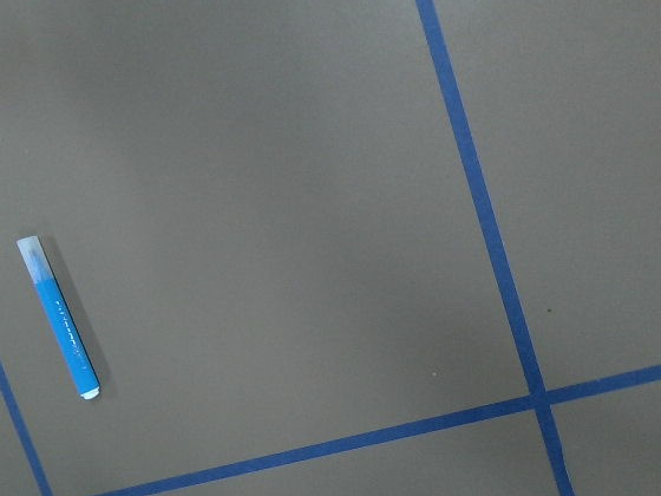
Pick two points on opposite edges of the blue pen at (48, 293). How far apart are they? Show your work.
True span ≈ 13.4 cm
Opposite edges: (25, 237), (93, 397)
Apparent span = √((93 - 25)² + (397 - 237)²) = 174 px
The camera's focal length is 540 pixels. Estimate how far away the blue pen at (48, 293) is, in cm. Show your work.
Distance = focal length · true span / apparent span = 540 · 13.4 / 174 = 41.6 cm
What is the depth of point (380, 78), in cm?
35.7
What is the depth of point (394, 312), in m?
0.38
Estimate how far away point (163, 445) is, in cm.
42.7
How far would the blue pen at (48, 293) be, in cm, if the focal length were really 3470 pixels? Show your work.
Distance = focal length · true span / apparent span = 3470 · 13.4 / 174 = 267.2 cm
